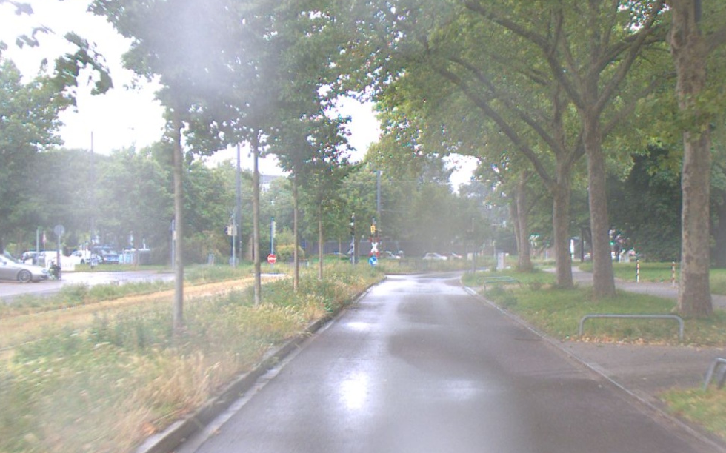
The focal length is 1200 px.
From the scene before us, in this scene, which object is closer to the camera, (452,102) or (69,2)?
(69,2)

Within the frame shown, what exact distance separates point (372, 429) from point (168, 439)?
186 centimetres

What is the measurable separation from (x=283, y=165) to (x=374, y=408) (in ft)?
82.8

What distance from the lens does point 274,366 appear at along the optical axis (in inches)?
559

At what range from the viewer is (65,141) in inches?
2642

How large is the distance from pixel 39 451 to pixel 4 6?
294 cm

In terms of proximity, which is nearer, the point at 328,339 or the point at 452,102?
the point at 328,339

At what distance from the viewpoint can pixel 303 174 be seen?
30.2 m

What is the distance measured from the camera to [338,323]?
2483cm

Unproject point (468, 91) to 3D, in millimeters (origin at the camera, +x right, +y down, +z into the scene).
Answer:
(3387, -4128, 38177)

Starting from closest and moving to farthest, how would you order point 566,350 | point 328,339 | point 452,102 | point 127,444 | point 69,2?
point 127,444 < point 69,2 < point 566,350 < point 328,339 < point 452,102

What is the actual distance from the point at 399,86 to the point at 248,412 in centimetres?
3138

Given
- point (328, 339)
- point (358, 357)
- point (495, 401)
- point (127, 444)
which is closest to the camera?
point (127, 444)

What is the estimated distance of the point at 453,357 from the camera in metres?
17.2

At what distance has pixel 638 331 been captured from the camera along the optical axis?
20292mm

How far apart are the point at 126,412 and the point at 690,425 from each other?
4850mm

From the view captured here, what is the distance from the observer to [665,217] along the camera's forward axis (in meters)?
66.0

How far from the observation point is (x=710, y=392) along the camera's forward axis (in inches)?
473

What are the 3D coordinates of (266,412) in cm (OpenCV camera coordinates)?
(-89, 164, 1111)

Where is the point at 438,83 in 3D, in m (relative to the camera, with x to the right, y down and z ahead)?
(2.62, -4.71, 41.12)

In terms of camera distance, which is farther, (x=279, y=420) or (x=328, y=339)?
(x=328, y=339)

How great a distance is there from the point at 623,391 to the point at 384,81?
83.4 feet

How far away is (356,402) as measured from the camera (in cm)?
1193
